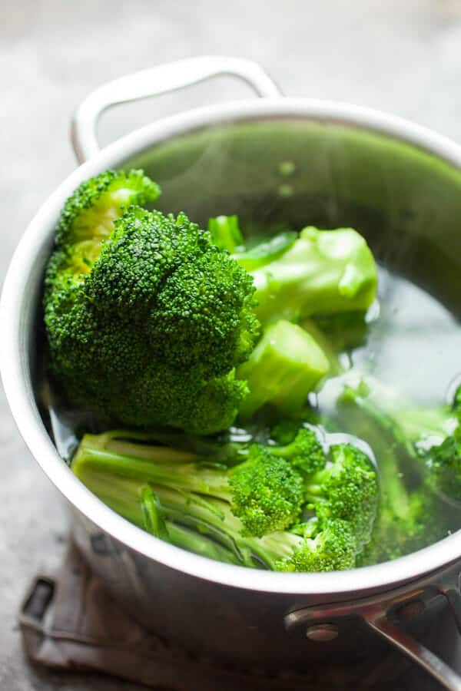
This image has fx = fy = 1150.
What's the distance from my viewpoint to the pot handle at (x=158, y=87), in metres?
0.494 m.
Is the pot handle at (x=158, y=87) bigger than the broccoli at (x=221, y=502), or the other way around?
The broccoli.
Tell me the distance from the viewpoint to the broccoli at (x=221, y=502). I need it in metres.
0.453 m.
